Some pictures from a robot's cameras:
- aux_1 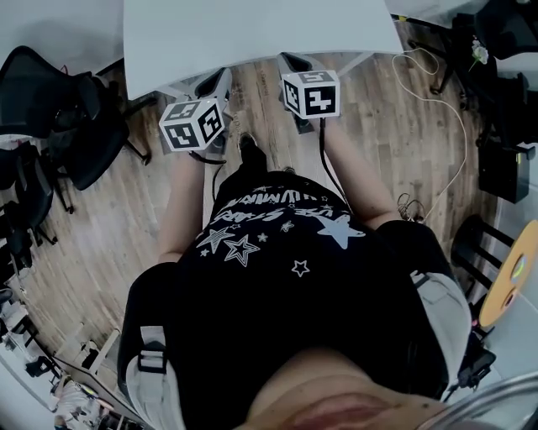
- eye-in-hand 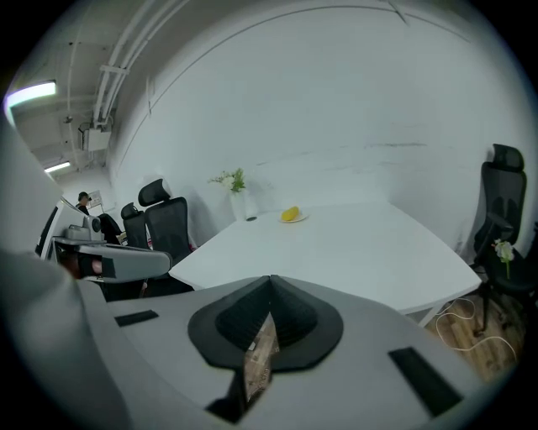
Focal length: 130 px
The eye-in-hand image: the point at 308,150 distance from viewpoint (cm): 63.5
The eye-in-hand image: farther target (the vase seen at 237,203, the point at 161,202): point at 161,202
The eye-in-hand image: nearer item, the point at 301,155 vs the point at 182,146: point at 301,155
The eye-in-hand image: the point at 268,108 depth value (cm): 62.0
